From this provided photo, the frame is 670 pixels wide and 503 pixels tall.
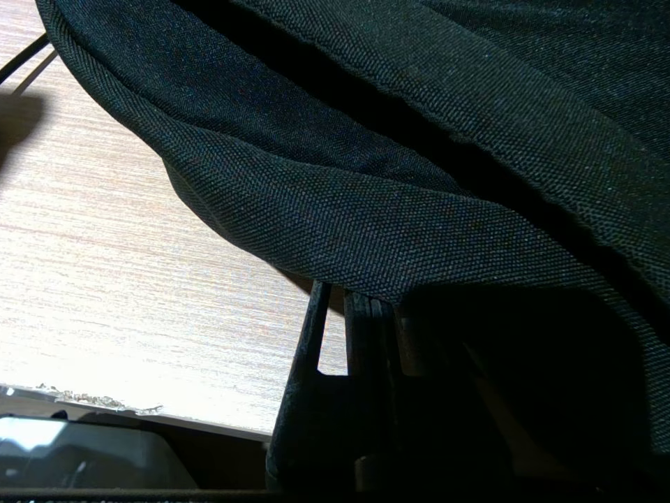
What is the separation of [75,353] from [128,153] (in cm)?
10.0

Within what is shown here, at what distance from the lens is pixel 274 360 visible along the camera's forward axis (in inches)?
8.03

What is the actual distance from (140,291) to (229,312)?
0.042 metres

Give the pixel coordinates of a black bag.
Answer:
(432, 140)

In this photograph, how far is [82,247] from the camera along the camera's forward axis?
0.685ft

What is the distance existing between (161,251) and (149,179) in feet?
0.127

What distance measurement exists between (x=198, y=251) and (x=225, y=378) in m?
0.061

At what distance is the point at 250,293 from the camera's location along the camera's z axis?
21.2cm

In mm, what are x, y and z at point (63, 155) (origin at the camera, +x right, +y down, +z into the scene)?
(-137, -48, 222)

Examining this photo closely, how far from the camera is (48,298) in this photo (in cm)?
20.0

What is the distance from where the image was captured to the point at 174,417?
0.622 feet

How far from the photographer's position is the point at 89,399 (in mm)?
186

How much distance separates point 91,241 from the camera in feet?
0.690

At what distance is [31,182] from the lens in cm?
21.6

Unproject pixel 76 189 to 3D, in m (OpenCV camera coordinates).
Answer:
(-0.127, -0.030, 0.217)
